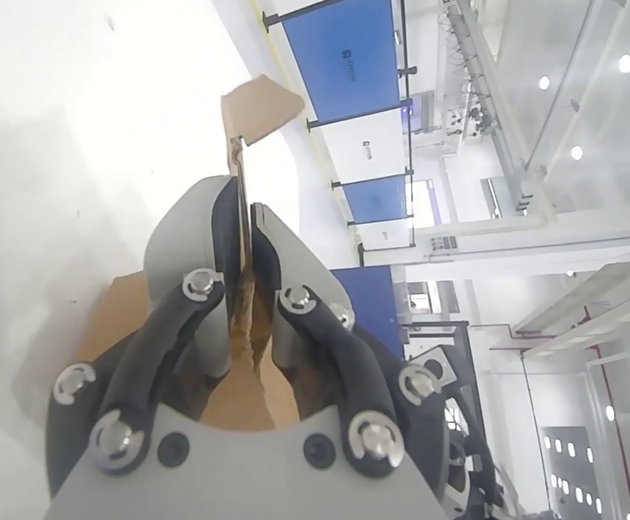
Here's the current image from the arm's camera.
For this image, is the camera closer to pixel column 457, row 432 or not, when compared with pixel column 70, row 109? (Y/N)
N
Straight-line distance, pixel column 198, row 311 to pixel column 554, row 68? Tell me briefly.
Roughly 6.881 m in a straight line.
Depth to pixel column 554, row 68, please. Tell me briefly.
5.237 m from the camera.
